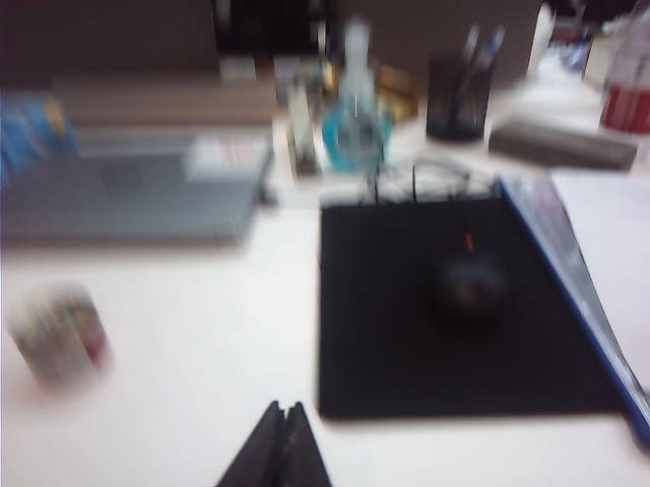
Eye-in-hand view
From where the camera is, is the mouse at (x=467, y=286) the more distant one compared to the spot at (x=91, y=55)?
no
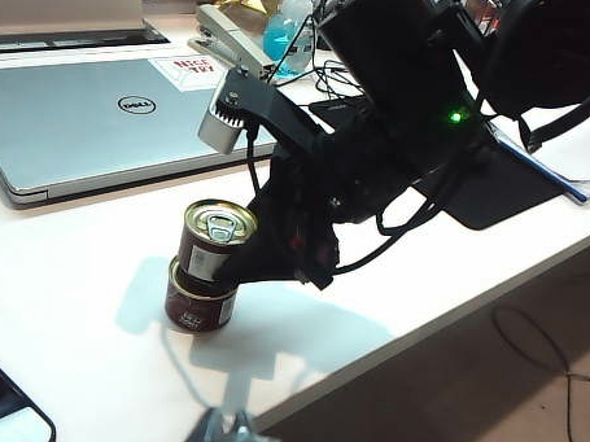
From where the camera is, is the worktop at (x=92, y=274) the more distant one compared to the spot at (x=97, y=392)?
yes
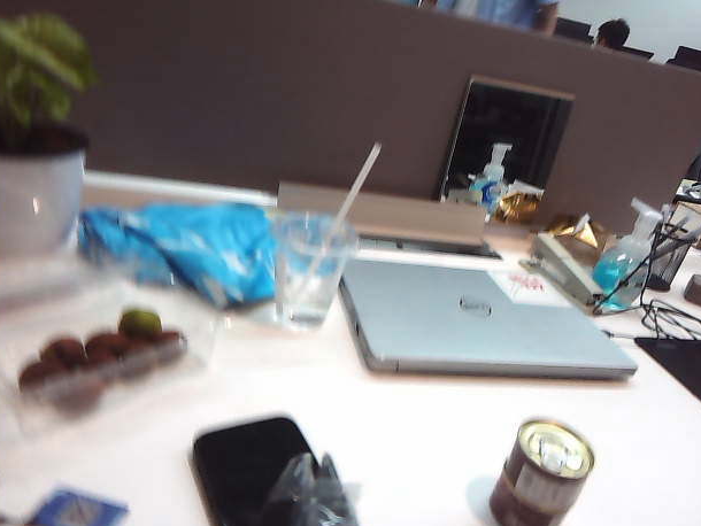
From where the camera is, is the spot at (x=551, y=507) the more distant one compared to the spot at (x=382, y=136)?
no
